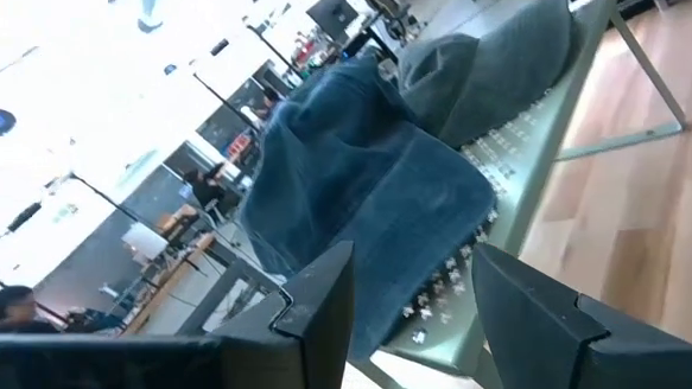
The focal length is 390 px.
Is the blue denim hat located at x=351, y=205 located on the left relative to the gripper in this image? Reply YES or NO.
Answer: YES
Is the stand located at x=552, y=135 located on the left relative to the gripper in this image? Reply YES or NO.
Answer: NO
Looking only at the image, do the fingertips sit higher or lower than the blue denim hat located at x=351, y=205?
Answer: lower
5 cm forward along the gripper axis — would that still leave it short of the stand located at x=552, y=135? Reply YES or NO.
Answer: YES
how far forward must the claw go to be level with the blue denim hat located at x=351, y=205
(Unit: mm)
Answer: 134 mm
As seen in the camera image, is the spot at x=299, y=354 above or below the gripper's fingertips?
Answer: below
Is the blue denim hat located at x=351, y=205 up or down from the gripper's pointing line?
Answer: down
